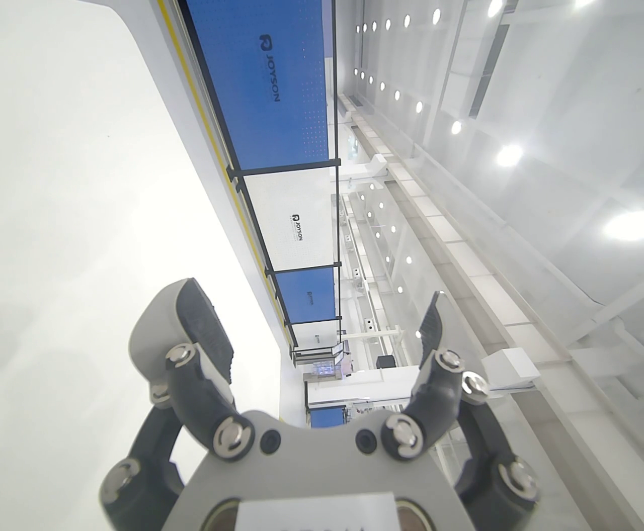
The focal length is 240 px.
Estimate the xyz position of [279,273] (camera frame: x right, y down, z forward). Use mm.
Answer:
(-520, -81, 3141)

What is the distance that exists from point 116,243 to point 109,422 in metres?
0.174

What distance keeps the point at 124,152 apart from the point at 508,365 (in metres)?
4.600

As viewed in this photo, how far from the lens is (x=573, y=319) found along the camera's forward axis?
3434 millimetres

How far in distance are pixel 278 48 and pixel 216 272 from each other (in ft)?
6.427

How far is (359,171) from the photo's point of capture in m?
7.499

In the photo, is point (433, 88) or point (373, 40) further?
point (373, 40)

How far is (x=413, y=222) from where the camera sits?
6262 mm

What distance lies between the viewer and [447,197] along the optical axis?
569.6 centimetres

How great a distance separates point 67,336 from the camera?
18.0 centimetres

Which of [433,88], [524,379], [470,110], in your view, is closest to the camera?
[524,379]

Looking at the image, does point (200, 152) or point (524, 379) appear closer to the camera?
point (200, 152)

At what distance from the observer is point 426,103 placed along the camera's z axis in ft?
19.627

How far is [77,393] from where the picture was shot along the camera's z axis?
0.182 m

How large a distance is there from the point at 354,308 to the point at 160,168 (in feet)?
21.202

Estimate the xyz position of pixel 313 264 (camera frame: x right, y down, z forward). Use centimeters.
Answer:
(-5.2, -20.3, 309.3)

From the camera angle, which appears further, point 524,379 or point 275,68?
point 524,379

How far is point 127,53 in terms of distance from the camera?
0.268 meters

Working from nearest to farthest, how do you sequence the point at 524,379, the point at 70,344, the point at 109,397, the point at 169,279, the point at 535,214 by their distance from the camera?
the point at 70,344, the point at 109,397, the point at 169,279, the point at 524,379, the point at 535,214

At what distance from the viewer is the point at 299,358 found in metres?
4.579

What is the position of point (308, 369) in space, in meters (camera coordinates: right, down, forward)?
(-0.194, 1.943, 4.896)

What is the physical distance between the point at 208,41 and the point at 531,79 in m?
5.151

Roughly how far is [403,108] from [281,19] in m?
7.157
